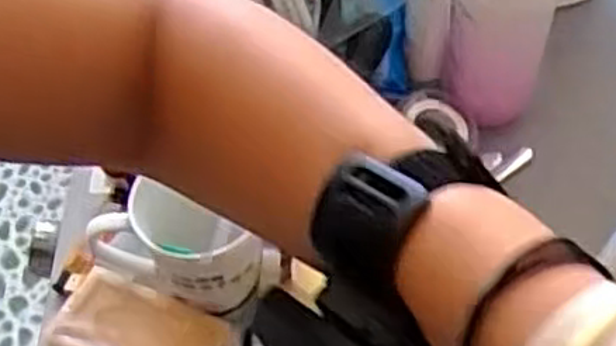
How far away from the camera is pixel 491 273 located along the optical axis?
9.99 inches

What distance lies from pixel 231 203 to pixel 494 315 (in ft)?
0.427

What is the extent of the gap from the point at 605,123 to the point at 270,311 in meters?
0.508

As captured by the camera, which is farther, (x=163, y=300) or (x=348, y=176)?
(x=163, y=300)

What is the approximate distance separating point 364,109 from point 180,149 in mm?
71

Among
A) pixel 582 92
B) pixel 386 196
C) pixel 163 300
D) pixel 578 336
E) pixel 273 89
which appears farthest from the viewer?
pixel 582 92

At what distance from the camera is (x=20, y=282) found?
1565 mm

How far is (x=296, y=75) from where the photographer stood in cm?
31.9

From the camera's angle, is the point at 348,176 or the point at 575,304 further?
the point at 348,176

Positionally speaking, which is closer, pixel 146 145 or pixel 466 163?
pixel 466 163

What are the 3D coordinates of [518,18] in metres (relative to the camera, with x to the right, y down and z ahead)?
(0.141, -0.104, 0.621)

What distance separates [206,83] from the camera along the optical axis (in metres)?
0.327

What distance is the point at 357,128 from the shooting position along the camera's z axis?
1.015 ft

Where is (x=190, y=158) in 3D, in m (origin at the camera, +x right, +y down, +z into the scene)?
(-0.042, -0.005, 0.339)

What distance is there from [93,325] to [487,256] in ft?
1.306

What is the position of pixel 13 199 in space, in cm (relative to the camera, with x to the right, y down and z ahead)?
(-49.4, 4.3, 163.1)

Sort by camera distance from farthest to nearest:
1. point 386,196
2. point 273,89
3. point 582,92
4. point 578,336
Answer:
point 582,92 > point 273,89 > point 386,196 > point 578,336

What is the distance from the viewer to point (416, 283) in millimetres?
269

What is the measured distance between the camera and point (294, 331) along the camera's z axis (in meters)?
0.315

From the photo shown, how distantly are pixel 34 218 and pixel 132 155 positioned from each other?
4.366 feet

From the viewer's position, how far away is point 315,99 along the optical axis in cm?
31.6

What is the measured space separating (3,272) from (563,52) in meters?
1.091

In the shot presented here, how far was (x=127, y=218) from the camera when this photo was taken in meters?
0.576
